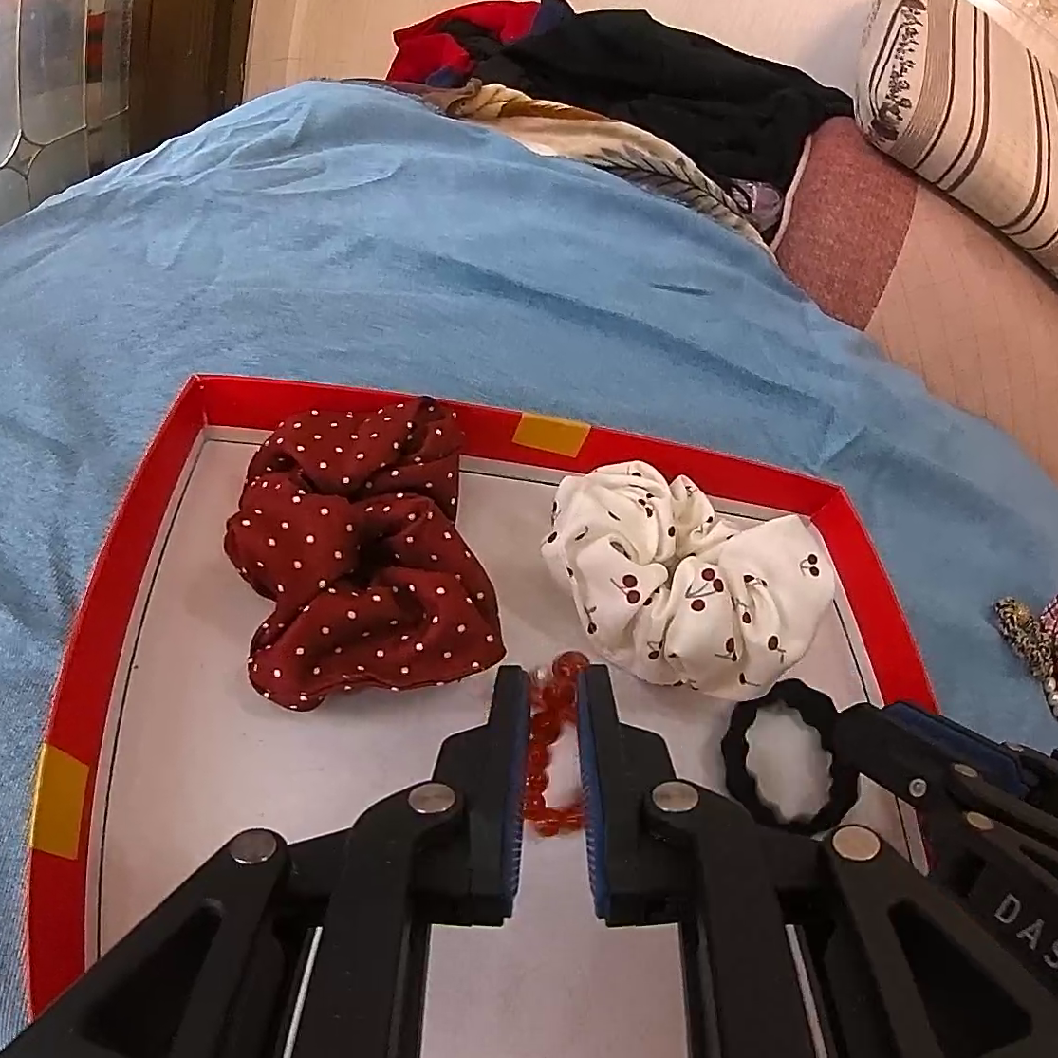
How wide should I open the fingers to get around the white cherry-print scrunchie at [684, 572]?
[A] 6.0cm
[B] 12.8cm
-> [A]
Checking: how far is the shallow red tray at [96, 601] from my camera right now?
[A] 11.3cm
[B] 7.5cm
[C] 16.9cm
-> [A]
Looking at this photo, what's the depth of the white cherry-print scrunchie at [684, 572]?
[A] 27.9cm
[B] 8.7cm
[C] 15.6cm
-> [C]
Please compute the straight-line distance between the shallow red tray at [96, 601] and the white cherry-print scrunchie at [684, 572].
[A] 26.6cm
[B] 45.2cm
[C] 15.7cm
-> [C]
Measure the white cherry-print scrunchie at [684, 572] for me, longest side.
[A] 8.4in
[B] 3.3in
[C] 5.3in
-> [B]
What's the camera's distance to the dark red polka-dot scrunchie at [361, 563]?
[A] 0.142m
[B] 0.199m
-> [A]
